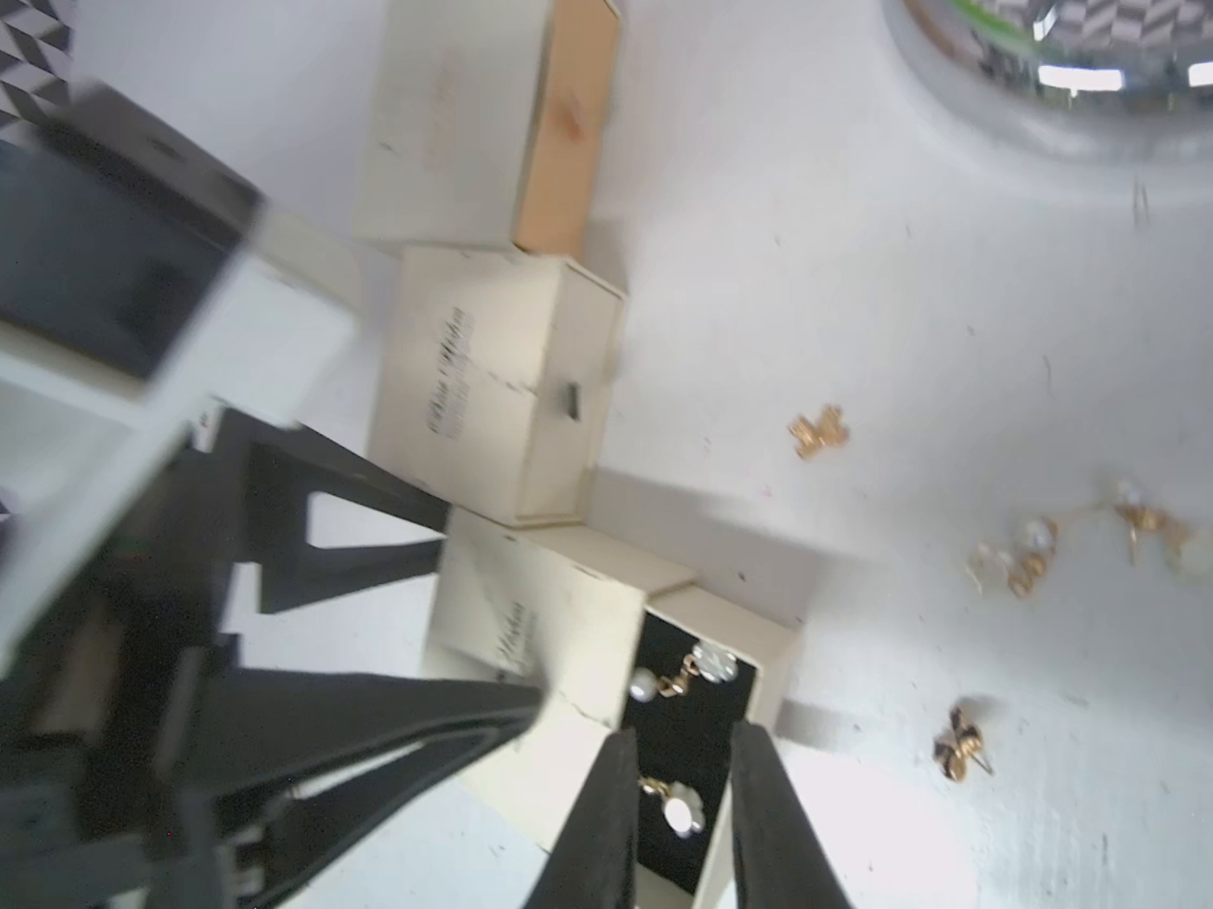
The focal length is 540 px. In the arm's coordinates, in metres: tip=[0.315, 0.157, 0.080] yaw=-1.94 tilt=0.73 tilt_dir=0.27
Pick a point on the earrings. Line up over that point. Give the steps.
Earrings: pixel (707, 666)
Spot straight below the gripper: (752, 662)
Error right in the picture ≈ -0.012 m
Error up in the picture ≈ -0.002 m
Picture right, in the arm's axes = (cos(yaw), sin(yaw)) = (cos(-1.94), sin(-1.94)) = (-0.361, -0.933)
Picture up, in the arm's axes = (-sin(yaw), cos(yaw)) = (0.933, -0.361)
Move = error right × picture right + error up × picture up = -0.012 × (-0.361, -0.933) + (-0.002) × (0.933, -0.361) = (0.002, 0.012) m
Goal = tip + move = (0.315, 0.157) + (0.002, 0.012) = (0.317, 0.169) m
Length of the move = √(0.002² + 0.012²) = 0.012 m
Already lined up (within 0.02 m)? 0.012 < 0.02, so yes
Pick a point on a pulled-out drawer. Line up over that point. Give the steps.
Pulled-out drawer: pixel (748, 620)
Spot straight below the gripper: (752, 662)
Error right in the picture ≈ -0.003 m
Error up in the picture ≈ 0.010 m
Picture right, in the arm's axes = (cos(yaw), sin(yaw)) = (cos(-1.94), sin(-1.94)) = (-0.361, -0.933)
Picture up, in the arm's axes = (-sin(yaw), cos(yaw)) = (0.933, -0.361)
Move = error right × picture right + error up × picture up = -0.003 × (-0.361, -0.933) + 0.010 × (0.933, -0.361) = (0.010, -0.001) m
Goal = tip + move = (0.315, 0.157) + (0.010, -0.001) = (0.325, 0.156) m
Length of the move = √(0.010² + (-0.001)²) = 0.010 m
Already lined up (within 0.02 m)? 0.010 < 0.02, so yes
